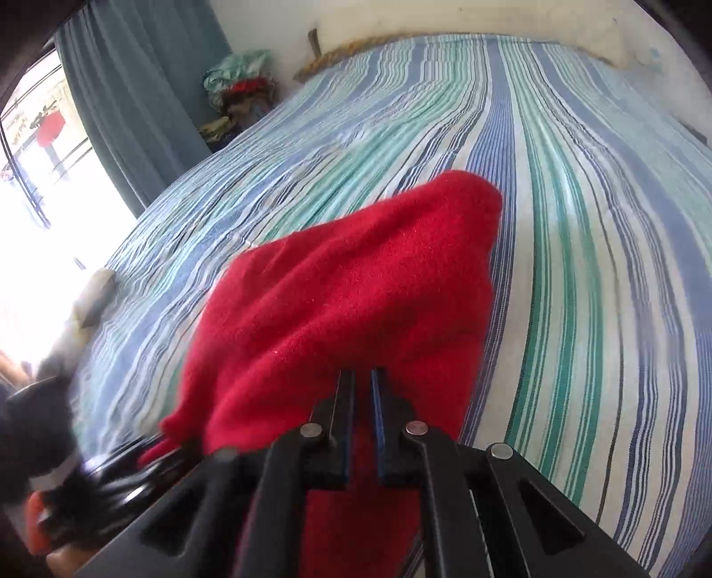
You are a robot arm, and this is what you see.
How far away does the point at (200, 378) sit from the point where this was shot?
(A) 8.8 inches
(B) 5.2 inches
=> B
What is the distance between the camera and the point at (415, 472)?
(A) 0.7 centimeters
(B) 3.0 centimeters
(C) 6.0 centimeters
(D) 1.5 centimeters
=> C
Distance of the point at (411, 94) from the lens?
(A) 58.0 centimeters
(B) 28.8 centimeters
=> A
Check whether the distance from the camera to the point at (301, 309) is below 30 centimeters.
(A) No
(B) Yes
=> B
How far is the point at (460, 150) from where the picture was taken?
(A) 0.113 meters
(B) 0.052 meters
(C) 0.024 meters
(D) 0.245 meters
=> D
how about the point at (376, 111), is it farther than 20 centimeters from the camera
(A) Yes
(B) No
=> A
